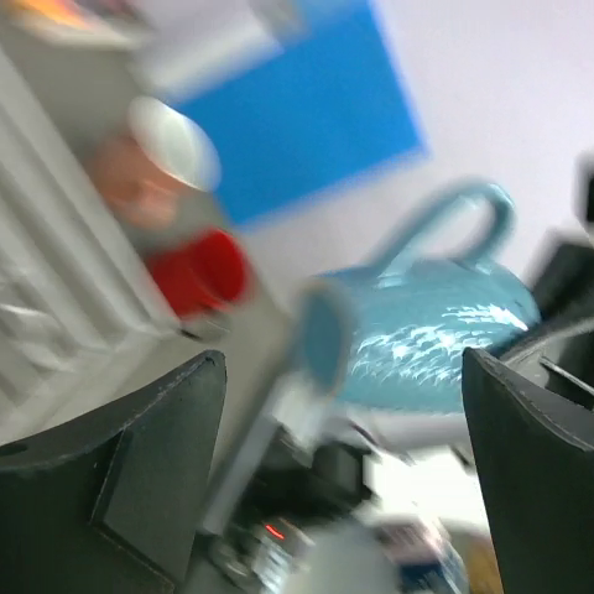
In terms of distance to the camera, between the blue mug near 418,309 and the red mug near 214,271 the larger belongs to the red mug.
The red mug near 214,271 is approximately 9.9 centimeters in width.
